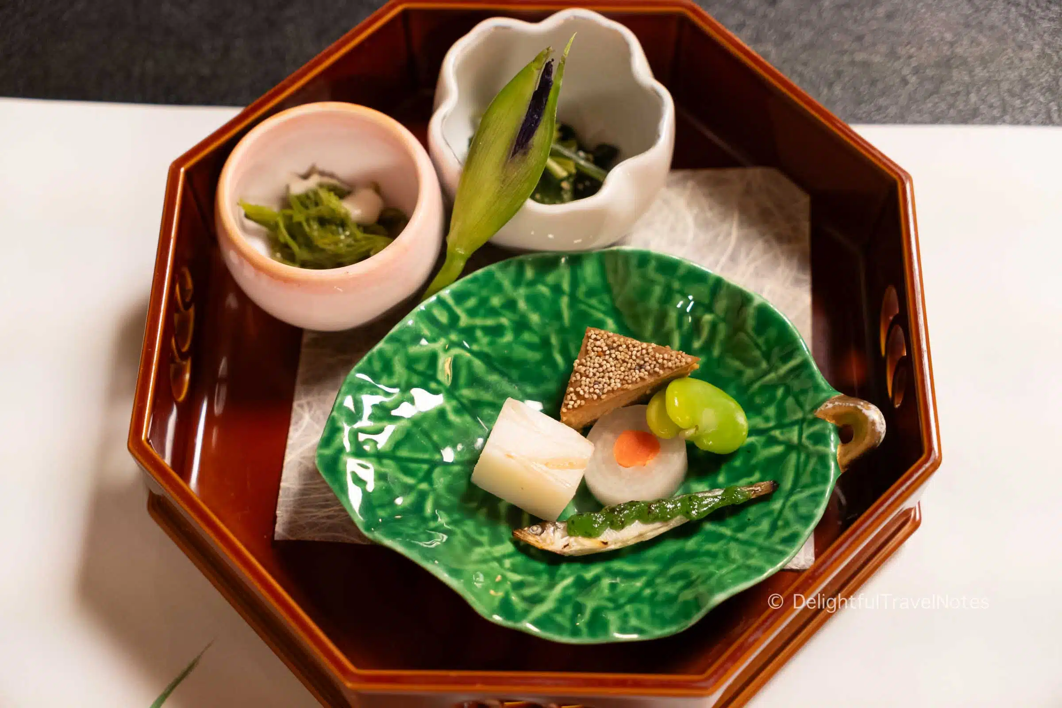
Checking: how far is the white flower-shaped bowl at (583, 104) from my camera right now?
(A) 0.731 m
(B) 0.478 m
B

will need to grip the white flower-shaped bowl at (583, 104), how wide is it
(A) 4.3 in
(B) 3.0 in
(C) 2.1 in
B

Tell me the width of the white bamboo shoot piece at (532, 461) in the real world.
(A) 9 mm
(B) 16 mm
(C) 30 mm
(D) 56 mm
C

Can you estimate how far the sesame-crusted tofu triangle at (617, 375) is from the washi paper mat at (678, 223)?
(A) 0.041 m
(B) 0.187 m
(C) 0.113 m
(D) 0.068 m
D

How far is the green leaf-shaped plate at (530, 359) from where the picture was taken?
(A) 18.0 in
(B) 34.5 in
A

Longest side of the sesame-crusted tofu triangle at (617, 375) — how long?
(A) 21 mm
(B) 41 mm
B

